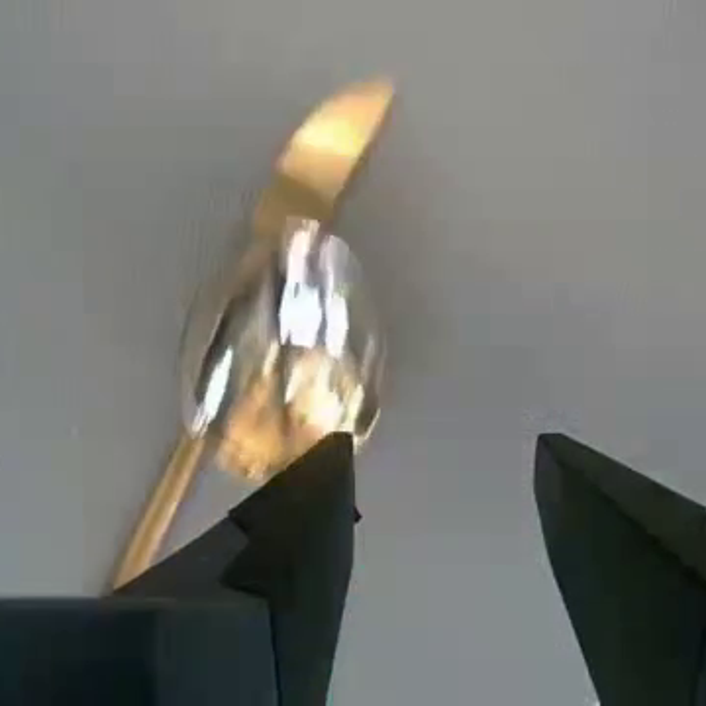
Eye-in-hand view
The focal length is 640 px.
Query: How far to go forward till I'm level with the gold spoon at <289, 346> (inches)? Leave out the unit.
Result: 1.4
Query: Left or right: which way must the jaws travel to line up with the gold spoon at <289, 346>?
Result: left
